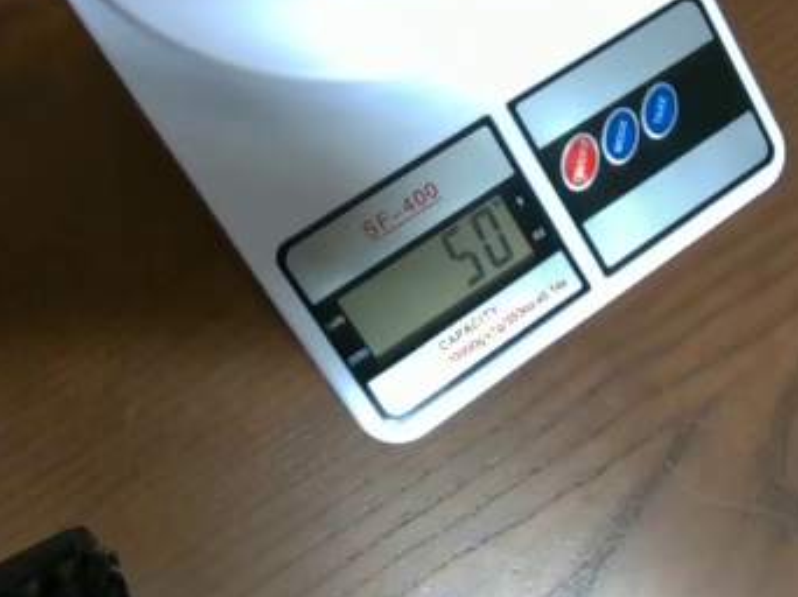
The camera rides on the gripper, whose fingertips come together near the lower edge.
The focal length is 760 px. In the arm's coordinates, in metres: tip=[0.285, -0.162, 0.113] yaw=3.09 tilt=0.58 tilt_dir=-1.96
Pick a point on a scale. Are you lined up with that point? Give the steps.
Scale: pixel (463, 138)
Spot straight below the gripper: (387, 476)
Error right in the image ≈ 0.014 m
Error up in the image ≈ 0.089 m
Image right, in the arm's axes = (cos(yaw), sin(yaw)) = (cos(3.09), sin(3.09)) = (-0.999, 0.052)
Image up, in the arm's axes = (-sin(yaw), cos(yaw)) = (-0.052, -0.999)
Move = error right × image right + error up × image up = 0.014 × (-0.999, 0.052) + 0.089 × (-0.052, -0.999) = (-0.019, -0.088) m
Goal = tip + move = (0.285, -0.162) + (-0.019, -0.088) = (0.266, -0.250) m
Distance to move = √((-0.019)² + (-0.088)²) = 0.090 m
Lined up (within 0.02 m)? 0.090 ≥ 0.02, so no
